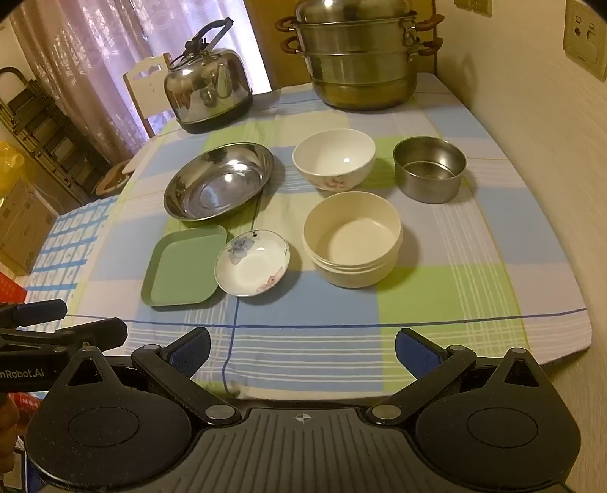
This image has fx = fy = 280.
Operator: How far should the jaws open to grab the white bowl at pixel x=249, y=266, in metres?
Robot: I'd say 0.100 m.
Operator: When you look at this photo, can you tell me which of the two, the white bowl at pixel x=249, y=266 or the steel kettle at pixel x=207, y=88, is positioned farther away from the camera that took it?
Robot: It's the steel kettle.
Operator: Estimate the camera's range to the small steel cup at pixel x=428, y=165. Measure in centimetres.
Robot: It's roughly 41.4 cm from the lens.
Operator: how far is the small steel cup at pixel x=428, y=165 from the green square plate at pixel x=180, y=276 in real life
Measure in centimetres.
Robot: I get 42.9 cm.
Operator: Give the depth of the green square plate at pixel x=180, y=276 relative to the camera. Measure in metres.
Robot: I'd estimate 0.396 m.
